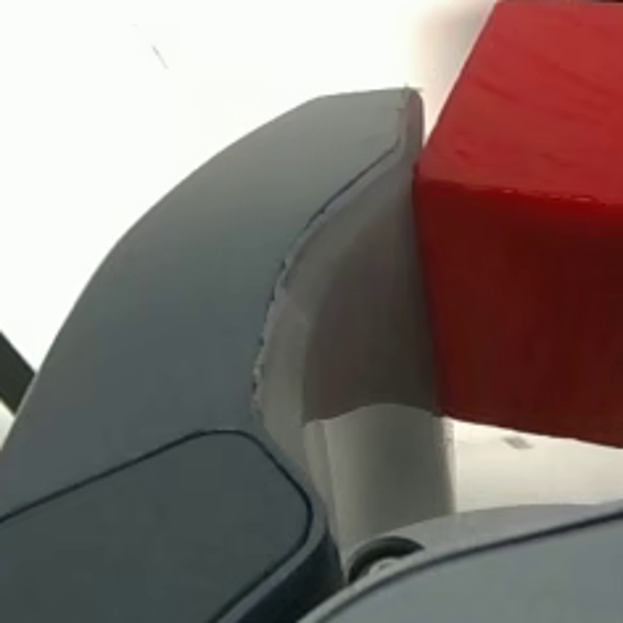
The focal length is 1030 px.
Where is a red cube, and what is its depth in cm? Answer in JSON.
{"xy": [611, 162], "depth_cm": 10.5}
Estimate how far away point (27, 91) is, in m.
0.210
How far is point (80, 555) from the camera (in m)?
0.068
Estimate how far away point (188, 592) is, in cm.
6.5
